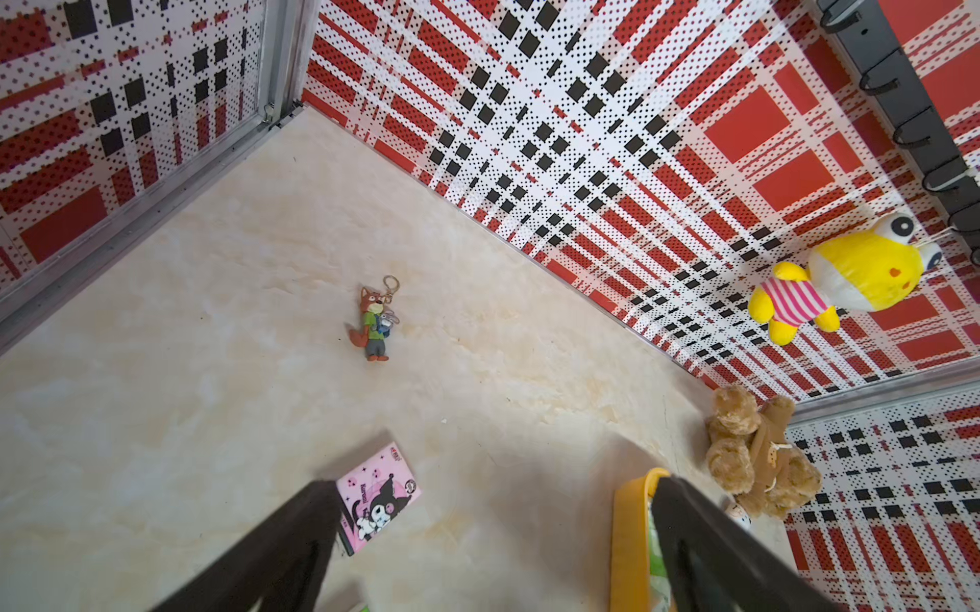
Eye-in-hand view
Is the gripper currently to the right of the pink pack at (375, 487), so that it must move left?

yep

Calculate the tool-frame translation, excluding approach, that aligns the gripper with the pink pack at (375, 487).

left: 104 mm and down: 183 mm

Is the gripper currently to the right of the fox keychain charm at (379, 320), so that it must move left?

yep

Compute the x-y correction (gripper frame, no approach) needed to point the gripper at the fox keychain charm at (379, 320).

left: 128 mm and down: 102 mm

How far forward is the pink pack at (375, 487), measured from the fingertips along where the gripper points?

137 mm

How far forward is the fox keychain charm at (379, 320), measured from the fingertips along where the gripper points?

272 mm

